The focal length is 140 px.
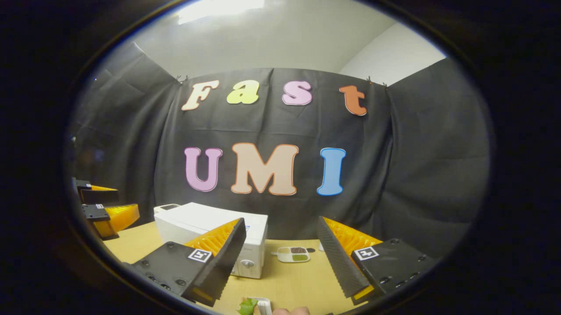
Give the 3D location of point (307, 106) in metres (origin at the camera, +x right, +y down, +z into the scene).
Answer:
(0.162, -0.374, 0.786)

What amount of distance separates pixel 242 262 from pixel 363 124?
3.366 ft

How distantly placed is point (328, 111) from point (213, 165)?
2.571 ft

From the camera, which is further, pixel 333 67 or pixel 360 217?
pixel 333 67

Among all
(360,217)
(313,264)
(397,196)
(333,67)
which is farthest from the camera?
(333,67)

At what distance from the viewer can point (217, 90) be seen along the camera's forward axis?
0.80 m

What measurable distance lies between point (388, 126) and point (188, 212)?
1.27 meters

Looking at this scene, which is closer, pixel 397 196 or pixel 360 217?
pixel 397 196

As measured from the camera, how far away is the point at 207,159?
760 millimetres

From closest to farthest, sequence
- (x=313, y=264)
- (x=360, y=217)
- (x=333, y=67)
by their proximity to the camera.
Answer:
(x=313, y=264)
(x=360, y=217)
(x=333, y=67)

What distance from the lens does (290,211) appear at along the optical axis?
0.74 meters

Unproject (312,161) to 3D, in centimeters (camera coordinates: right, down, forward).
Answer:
(17.2, 1.0, 75.5)

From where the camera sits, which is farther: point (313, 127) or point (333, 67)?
point (333, 67)

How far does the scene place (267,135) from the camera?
0.77 metres

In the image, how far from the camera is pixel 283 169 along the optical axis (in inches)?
29.56

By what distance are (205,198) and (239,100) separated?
0.73 metres

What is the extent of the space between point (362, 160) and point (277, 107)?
0.62m

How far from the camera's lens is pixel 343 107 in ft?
2.56

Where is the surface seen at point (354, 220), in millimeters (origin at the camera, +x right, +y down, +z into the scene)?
(476, 444, 737)

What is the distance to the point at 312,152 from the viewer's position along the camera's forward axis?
2.489 ft

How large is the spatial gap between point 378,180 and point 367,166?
0.14 m

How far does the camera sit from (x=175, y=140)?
0.77 m

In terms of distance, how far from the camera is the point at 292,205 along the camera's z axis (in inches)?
29.09
